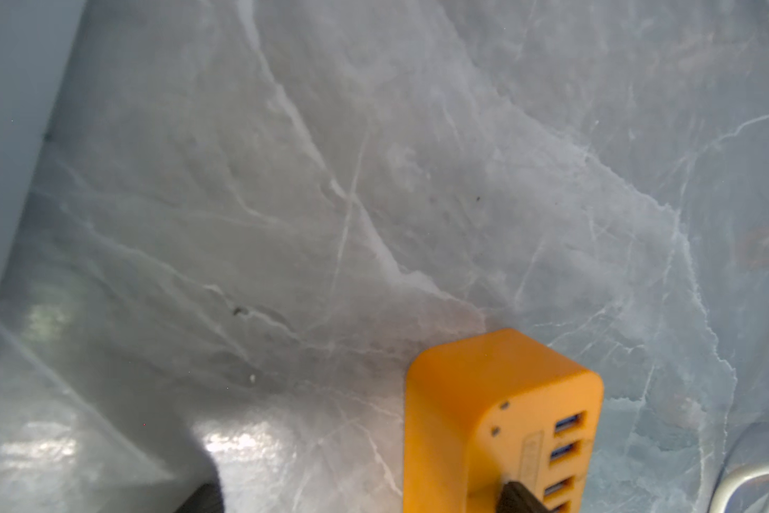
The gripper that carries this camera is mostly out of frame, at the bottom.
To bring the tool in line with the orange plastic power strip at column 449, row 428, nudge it right.
